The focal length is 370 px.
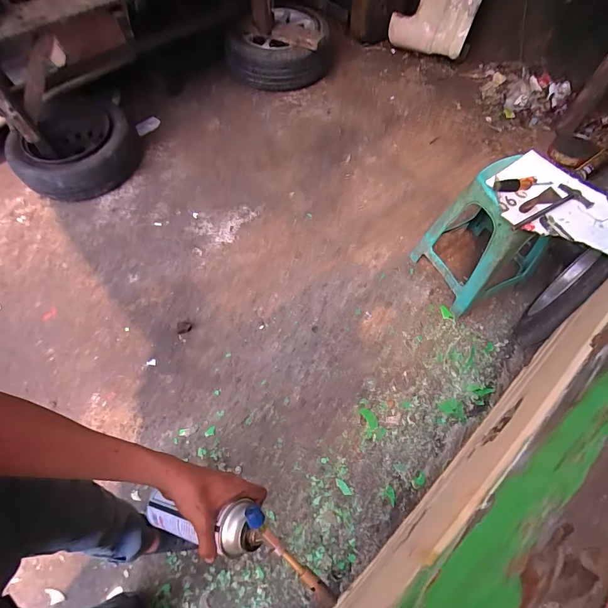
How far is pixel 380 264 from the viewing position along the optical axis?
148.1cm

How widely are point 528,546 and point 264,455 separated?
2.929ft

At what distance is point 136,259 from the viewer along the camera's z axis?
151.4cm

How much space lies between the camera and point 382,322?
1372 mm

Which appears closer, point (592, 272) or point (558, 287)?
point (592, 272)

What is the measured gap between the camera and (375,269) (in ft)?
4.80

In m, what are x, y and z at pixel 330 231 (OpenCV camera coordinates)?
(0.110, -0.306, 1.552)

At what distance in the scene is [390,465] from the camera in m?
1.15

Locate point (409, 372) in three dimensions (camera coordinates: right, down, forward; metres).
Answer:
(0.368, 0.237, 1.280)

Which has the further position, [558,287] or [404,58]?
[404,58]

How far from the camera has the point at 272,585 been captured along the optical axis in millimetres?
1020

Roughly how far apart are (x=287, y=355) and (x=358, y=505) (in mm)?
518

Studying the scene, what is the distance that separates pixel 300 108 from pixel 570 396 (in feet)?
6.05

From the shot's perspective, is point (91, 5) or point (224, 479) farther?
point (91, 5)

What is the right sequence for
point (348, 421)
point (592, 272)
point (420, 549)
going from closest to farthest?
1. point (420, 549)
2. point (592, 272)
3. point (348, 421)

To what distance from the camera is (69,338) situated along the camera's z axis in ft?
4.43

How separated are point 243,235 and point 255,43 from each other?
1.07 metres

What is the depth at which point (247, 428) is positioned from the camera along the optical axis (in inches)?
47.66

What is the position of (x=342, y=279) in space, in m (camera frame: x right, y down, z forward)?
(0.153, -0.096, 1.460)

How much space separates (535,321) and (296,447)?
84.5cm

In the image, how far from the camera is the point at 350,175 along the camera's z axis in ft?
5.52

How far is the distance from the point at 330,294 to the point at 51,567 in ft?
3.97

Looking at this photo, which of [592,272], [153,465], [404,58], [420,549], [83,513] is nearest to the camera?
[153,465]
